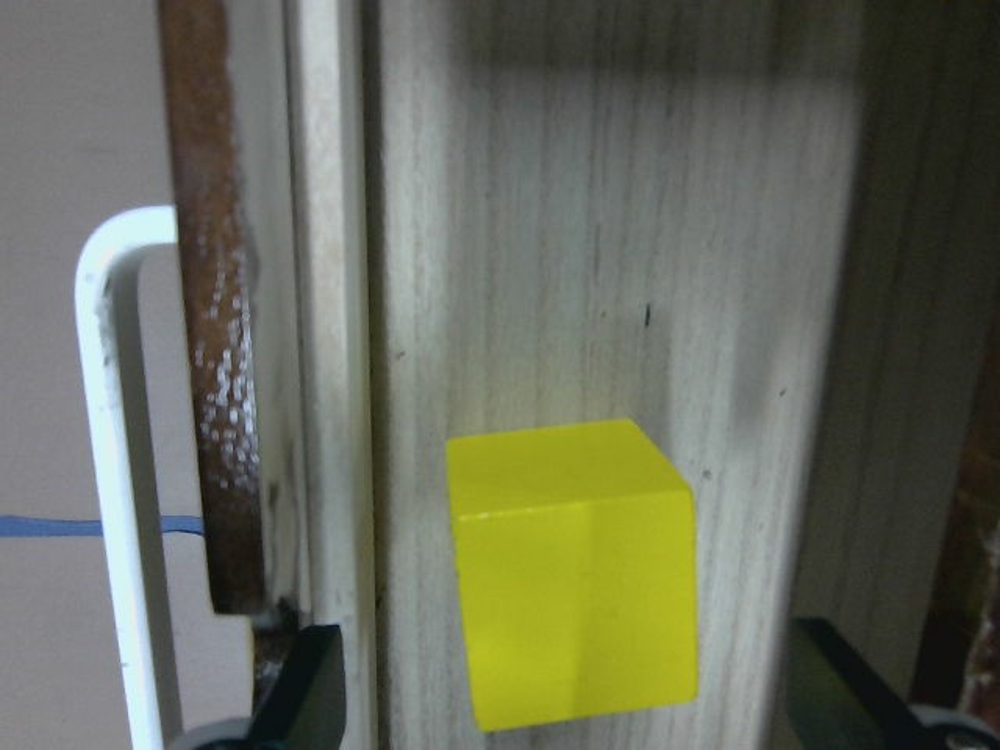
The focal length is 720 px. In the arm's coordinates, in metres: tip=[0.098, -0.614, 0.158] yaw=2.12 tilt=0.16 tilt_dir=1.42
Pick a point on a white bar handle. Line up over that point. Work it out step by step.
White bar handle: pixel (122, 241)
Going straight down, the gripper lands at: (560, 637)
Offset right in the image ~ -0.083 m
Offset up in the image ~ 0.088 m
Image right, in the arm's axes = (cos(yaw), sin(yaw)) = (cos(2.12), sin(2.12)) = (-0.522, 0.853)
Image up, in the arm's axes = (-sin(yaw), cos(yaw)) = (-0.853, -0.522)
Move = offset right * image right + offset up * image up = -0.083 * (-0.522, 0.853) + 0.088 * (-0.853, -0.522) = (-0.032, -0.117) m
Goal = tip + move = (0.098, -0.614) + (-0.032, -0.117) = (0.066, -0.731) m
Distance to move = sqrt((-0.032)**2 + (-0.117)**2) = 0.121 m
Lined up to begin with (within 0.02 m)? 0.121 >= 0.02, so no
